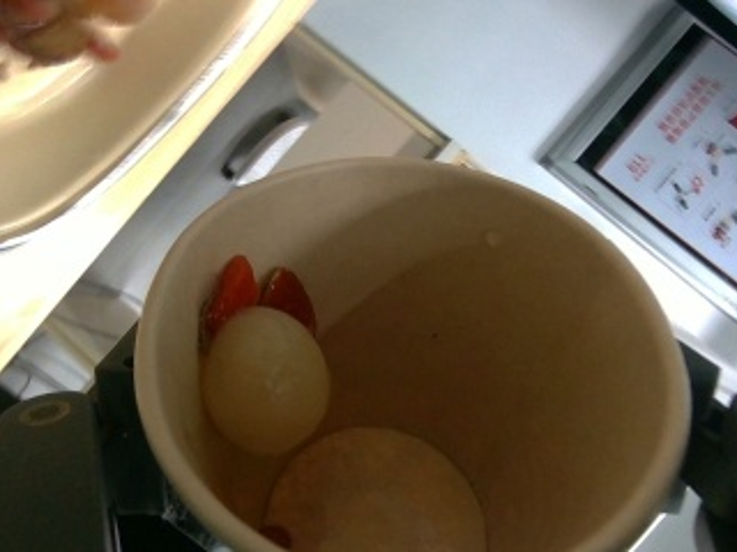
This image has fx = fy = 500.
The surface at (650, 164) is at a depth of 4.6 feet.
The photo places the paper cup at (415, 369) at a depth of 0.5 feet.
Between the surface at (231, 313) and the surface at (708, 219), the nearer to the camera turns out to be the surface at (231, 313).
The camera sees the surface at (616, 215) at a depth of 4.6 feet.
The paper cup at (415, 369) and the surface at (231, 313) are 0.2 feet apart.
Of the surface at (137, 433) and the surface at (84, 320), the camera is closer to the surface at (137, 433).
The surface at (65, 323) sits 4.7 feet from the camera.
